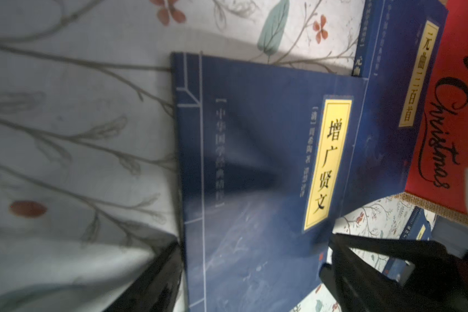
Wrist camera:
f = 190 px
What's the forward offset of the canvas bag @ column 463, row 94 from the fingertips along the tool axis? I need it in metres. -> 0.123 metres
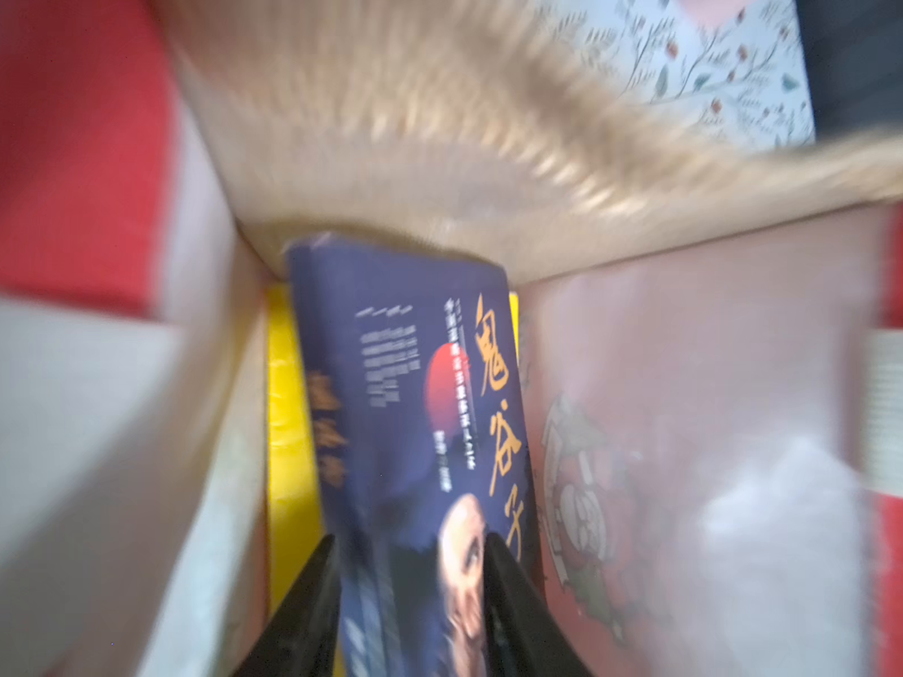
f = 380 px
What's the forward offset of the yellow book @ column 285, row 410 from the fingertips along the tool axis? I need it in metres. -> 0.073 metres
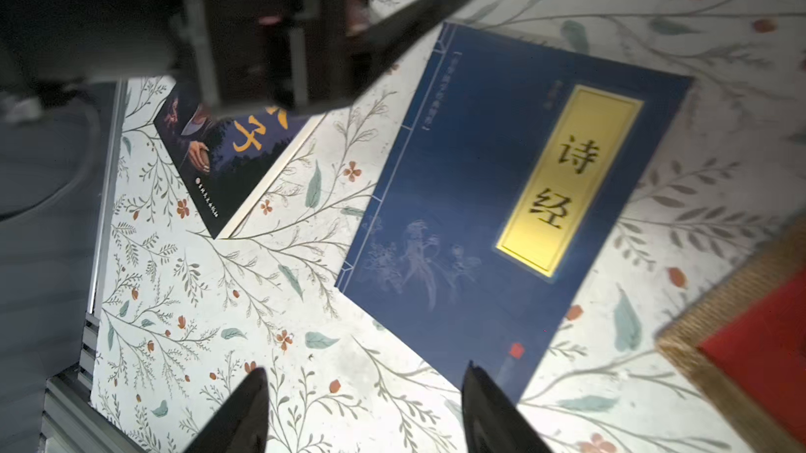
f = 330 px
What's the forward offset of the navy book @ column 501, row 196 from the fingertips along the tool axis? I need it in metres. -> 0.120 metres
